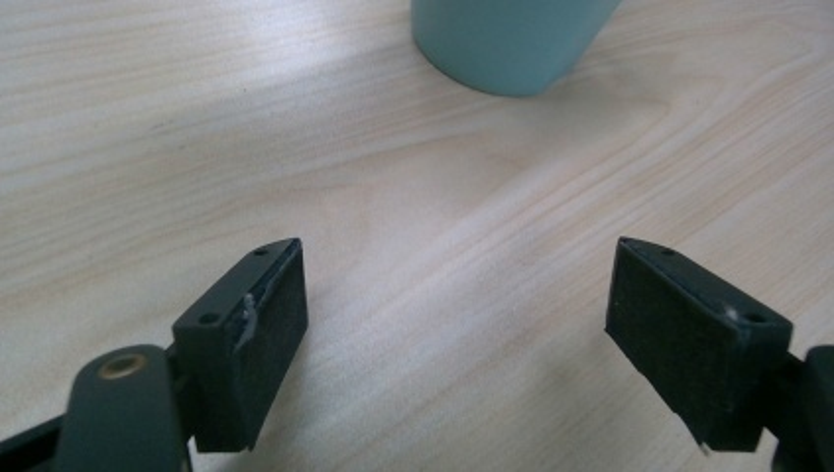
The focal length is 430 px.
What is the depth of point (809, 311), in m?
0.137
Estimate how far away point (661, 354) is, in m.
0.079
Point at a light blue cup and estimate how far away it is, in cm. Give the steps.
Location: (504, 44)
Edges: (419, 48), (585, 48)
Size in pixels = 585 − 419 = 166 px
True size ≈ 6.0 cm
Distance from the camera = focal length × true size / size in pixels = 430 × 6.0 / 166 = 15.5 cm
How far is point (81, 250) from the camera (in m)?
0.109
